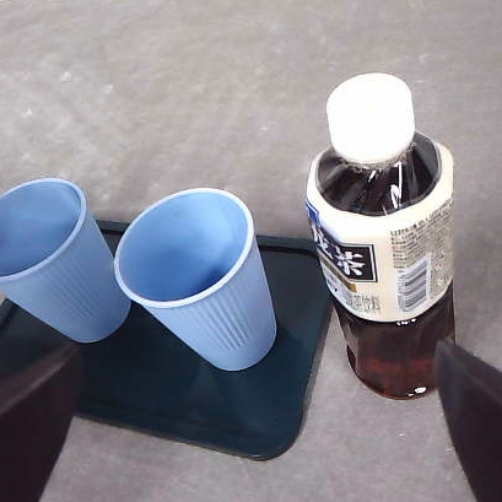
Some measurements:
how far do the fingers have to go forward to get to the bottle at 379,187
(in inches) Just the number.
3.8

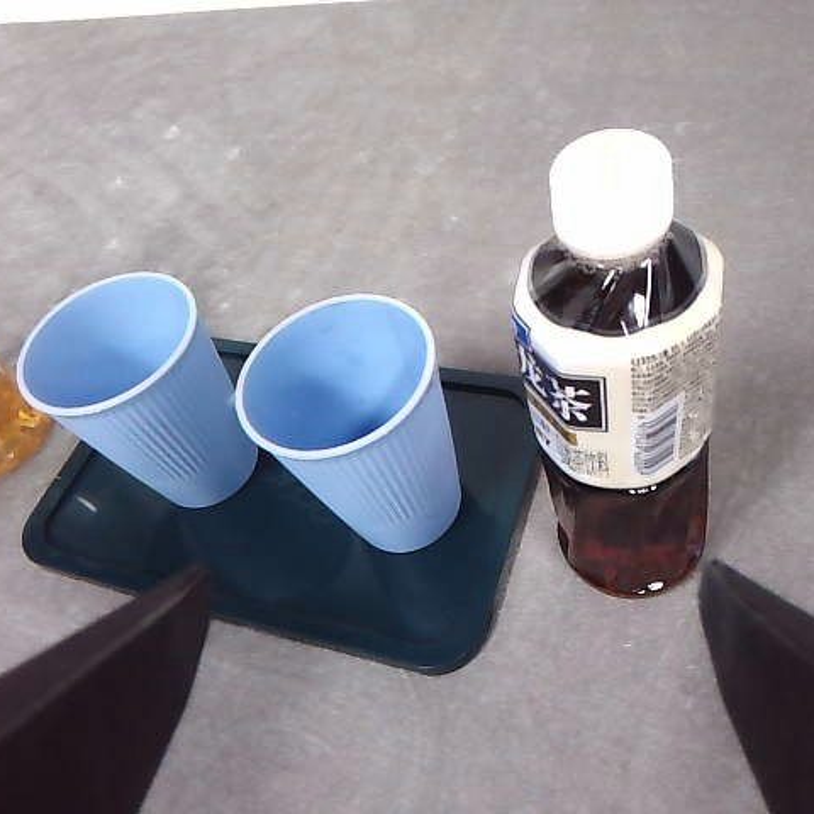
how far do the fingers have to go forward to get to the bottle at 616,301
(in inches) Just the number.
3.8

